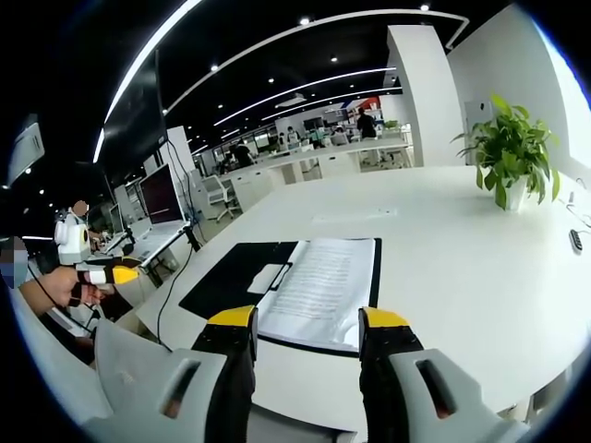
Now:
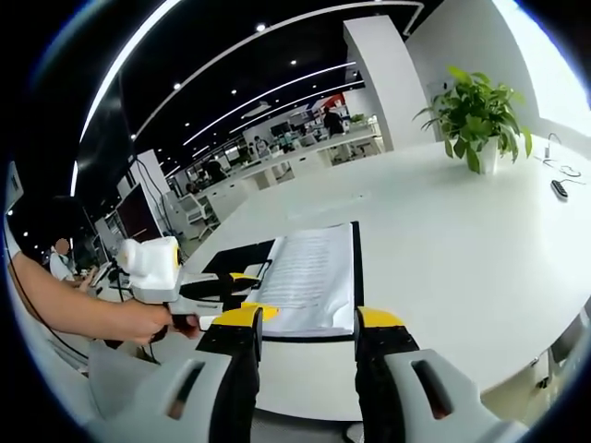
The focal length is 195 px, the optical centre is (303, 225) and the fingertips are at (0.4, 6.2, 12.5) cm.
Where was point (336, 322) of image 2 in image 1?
[348, 339]
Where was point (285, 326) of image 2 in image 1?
[298, 333]
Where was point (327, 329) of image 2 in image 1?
[338, 343]
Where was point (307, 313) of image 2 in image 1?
[320, 324]
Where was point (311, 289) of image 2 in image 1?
[328, 301]
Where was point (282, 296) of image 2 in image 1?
[298, 303]
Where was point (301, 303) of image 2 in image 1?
[316, 313]
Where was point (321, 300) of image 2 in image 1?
[336, 314]
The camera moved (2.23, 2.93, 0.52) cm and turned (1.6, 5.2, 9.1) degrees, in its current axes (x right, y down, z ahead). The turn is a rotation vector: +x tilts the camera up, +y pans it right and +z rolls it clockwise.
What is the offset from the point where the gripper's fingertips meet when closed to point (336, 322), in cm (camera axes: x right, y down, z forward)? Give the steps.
In image 1: (348, 339)
Lens distortion: too large to triangulate
Depth ~ 24.4 cm
Right of the camera ~ 4.6 cm
Down from the camera ~ 13.4 cm
Offset = (right, down, depth) - fingertips = (4.6, 13.4, 24.4) - (0.4, 6.2, 12.5) = (4.2, 7.2, 11.9) cm
Would closing now pinch that exact spot? no
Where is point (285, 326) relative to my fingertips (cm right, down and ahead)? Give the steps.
In image 1: (298, 333)
Lens distortion: too large to triangulate
Depth ~ 27.0 cm
Right of the camera ~ -2.7 cm
Down from the camera ~ 15.4 cm
Offset = (right, down, depth) - fingertips = (-2.7, 15.4, 27.0) - (0.4, 6.2, 12.5) = (-3.1, 9.2, 14.5) cm
Would closing now pinch that exact spot? no
